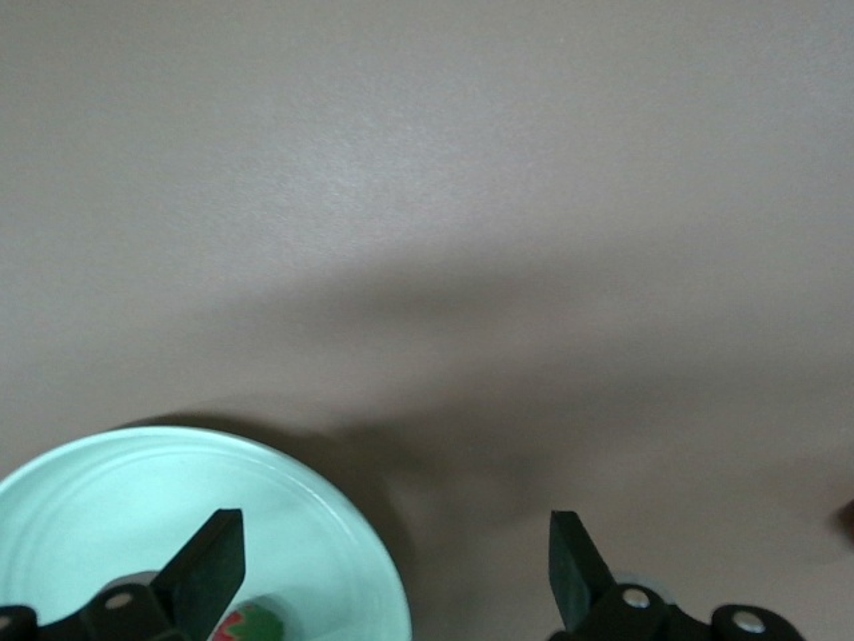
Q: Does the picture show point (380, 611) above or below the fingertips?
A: below
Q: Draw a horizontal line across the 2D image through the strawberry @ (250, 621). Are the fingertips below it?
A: no
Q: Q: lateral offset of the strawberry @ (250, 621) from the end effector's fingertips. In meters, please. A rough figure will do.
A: left 0.07 m
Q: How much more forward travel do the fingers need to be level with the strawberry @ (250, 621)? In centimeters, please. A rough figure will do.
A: around 6 cm
